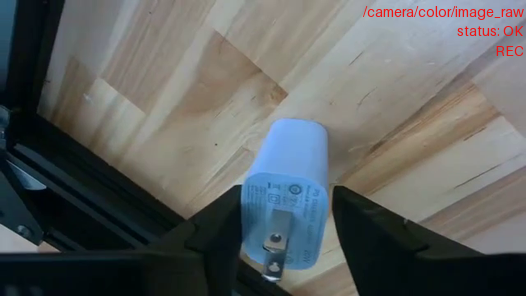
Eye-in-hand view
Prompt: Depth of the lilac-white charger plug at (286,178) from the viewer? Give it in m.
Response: 0.080m

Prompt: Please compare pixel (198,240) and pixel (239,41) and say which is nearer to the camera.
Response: Pixel (198,240)

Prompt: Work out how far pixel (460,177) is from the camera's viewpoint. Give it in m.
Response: 0.111m

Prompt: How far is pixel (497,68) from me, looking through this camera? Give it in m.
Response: 0.090m

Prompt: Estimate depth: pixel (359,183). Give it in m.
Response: 0.123m

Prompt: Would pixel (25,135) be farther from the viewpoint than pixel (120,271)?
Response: Yes

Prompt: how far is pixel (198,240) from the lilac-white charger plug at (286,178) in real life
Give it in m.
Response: 0.031m

